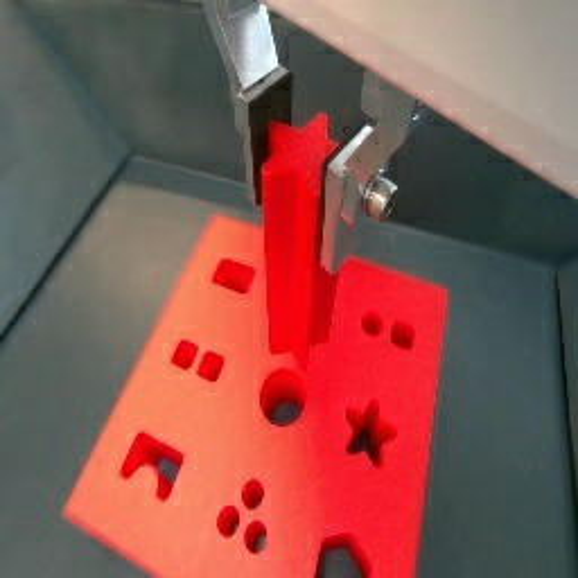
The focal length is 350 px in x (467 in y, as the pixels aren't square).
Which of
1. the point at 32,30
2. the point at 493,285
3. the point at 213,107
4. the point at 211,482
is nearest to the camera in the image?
the point at 211,482

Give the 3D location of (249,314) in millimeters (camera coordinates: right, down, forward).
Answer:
(-28, 17, 303)

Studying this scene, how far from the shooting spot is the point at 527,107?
0.06m

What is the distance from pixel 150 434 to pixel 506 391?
301mm

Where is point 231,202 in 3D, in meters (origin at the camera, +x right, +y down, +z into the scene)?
(-0.063, -0.081, 0.438)

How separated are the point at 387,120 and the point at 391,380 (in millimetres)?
200

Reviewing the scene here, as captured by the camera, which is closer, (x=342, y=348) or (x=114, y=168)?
(x=342, y=348)

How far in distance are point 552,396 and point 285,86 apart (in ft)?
1.04

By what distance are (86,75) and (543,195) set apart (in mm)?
520

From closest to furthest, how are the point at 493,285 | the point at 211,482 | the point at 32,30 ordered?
the point at 211,482 < the point at 493,285 < the point at 32,30

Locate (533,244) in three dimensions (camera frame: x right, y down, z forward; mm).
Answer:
(255, -33, 354)

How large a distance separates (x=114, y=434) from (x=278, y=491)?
128 millimetres

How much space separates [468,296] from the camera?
0.35 meters

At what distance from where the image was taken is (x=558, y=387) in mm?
308

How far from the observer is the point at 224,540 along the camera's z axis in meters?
0.23

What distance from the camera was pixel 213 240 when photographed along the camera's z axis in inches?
13.54

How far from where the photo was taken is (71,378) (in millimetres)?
342

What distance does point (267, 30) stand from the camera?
0.12 metres

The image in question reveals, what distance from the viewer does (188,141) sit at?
440mm

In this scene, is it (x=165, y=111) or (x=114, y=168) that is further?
(x=114, y=168)

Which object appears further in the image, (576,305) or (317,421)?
(576,305)

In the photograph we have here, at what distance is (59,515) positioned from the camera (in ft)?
0.94

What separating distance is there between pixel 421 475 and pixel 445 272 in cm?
18.8
